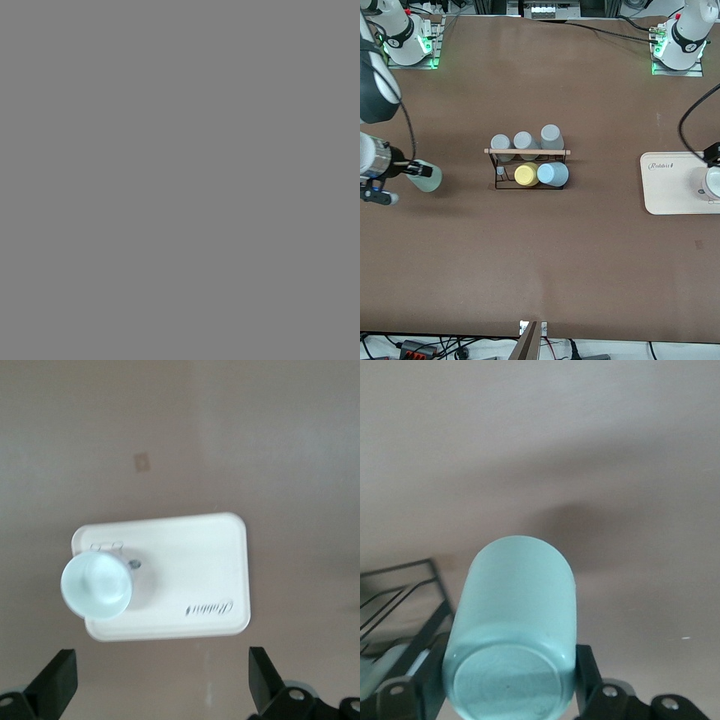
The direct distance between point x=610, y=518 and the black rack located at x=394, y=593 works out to 29.2 cm.
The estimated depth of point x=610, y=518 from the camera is 35.4 cm.
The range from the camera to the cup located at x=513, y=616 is 12.7 cm.
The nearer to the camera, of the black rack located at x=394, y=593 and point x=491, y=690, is point x=491, y=690.
